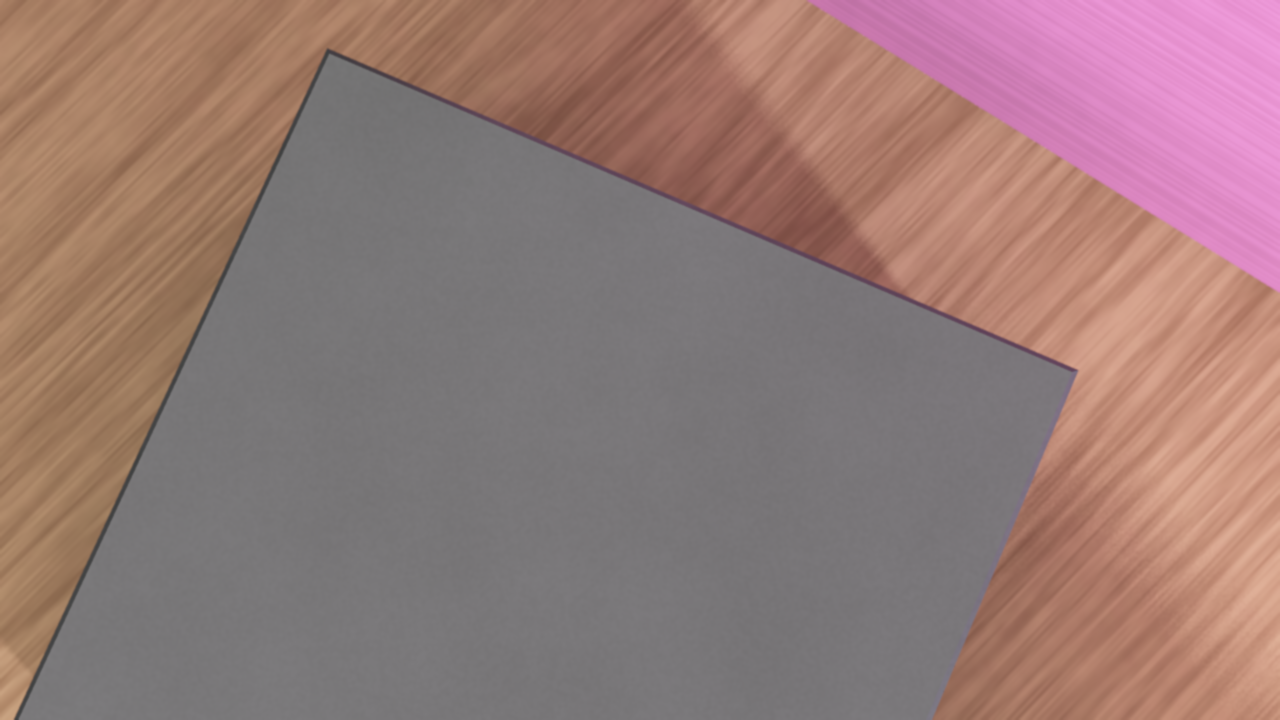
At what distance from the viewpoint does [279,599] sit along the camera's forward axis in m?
0.41

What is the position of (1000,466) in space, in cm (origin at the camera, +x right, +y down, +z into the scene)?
(4.9, 1.5, 41.5)

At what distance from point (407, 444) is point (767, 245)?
5.7 cm

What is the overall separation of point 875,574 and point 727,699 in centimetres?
2.6

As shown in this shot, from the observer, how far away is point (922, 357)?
1.371 ft

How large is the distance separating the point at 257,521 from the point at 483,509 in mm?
31

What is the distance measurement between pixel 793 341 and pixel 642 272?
23 mm

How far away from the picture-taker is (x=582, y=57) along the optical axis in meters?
0.50

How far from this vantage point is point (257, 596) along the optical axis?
1.353ft

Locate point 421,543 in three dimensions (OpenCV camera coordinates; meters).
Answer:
(-0.030, 0.025, 0.414)

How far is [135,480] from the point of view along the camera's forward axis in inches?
16.34

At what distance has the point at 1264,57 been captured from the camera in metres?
0.40

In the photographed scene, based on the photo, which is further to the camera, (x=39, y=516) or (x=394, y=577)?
(x=39, y=516)

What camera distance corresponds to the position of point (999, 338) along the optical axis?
41.9cm

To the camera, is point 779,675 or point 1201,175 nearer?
point 779,675

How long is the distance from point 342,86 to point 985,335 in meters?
0.10

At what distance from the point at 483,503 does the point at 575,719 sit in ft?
0.10

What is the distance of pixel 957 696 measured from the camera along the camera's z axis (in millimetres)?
485

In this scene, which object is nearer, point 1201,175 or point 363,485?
point 363,485

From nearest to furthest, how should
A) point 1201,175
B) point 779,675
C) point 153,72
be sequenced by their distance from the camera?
point 779,675, point 1201,175, point 153,72

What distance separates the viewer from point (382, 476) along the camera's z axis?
41.5cm

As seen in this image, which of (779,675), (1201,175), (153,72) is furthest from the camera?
(153,72)

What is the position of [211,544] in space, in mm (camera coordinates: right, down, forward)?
(-58, 25, 414)
